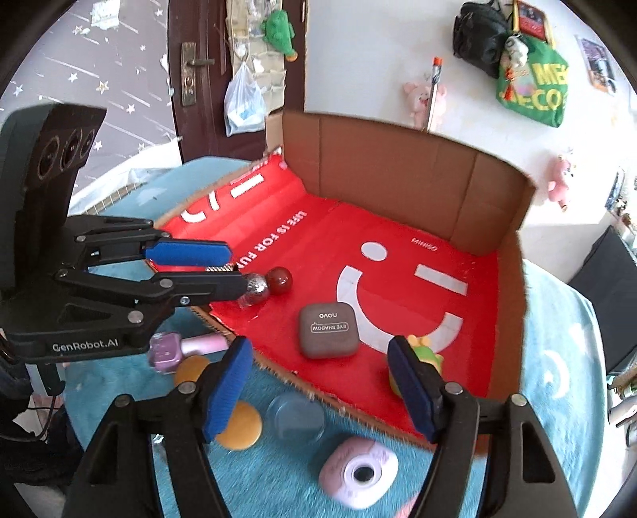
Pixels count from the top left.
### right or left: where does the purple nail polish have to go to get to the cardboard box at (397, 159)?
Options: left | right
right

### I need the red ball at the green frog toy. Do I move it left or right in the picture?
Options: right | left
right

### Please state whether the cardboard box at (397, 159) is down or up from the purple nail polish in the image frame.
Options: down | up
up

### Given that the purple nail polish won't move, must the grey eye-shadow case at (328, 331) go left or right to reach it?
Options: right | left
left

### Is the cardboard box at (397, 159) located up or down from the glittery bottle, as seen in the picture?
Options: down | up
up

